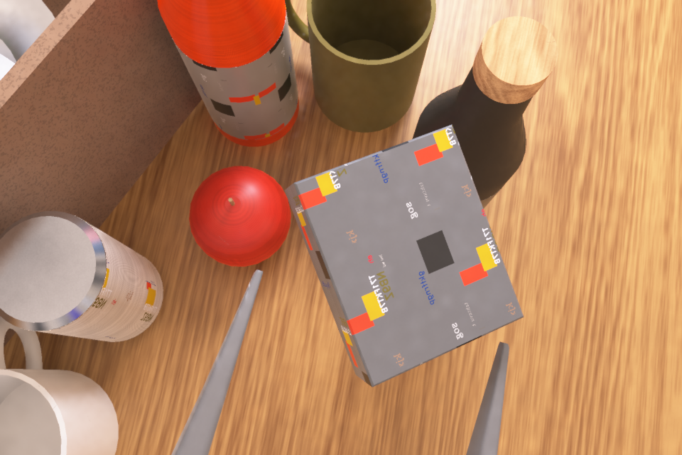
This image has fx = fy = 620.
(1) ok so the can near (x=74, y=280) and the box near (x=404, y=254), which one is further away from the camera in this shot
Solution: The can, it's more distant.
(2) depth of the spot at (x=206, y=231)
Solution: That's 406 mm.
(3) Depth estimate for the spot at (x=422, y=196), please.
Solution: Depth: 240 mm.
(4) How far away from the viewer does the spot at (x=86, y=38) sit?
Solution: Looks like 328 mm.
